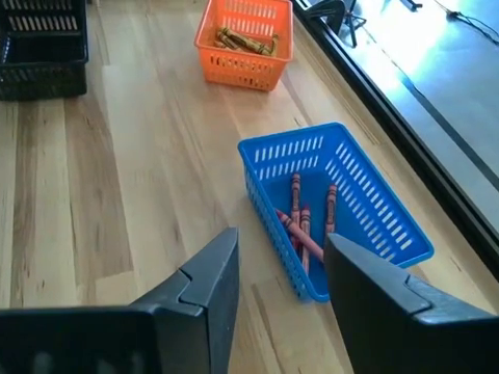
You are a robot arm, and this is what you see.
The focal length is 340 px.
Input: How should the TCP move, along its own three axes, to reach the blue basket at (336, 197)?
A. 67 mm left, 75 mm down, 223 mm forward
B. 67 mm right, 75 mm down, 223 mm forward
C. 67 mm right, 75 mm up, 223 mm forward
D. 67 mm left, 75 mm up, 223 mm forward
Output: B. 67 mm right, 75 mm down, 223 mm forward
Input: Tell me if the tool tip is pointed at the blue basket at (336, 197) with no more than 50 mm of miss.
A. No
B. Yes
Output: A. No
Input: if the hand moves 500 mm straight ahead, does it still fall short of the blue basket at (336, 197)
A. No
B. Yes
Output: A. No
